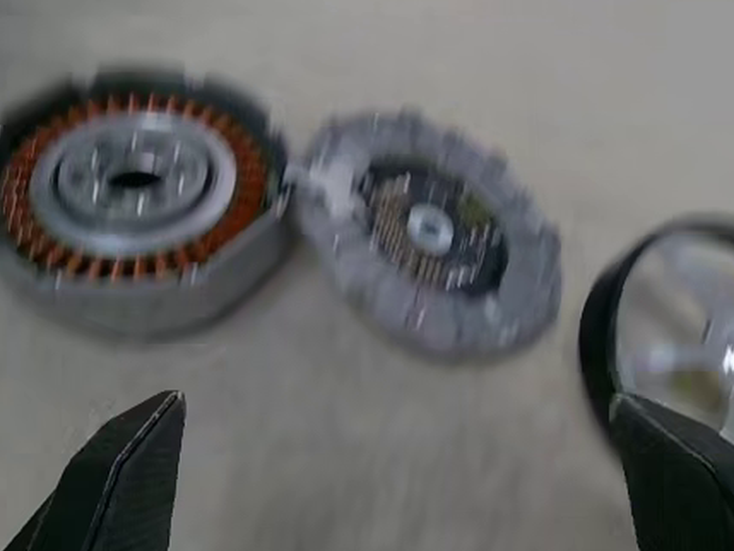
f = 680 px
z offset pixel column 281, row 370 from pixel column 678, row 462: 8 centimeters.
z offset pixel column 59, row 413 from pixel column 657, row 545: 6 centimeters.
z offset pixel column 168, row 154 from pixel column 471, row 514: 3 centimeters.
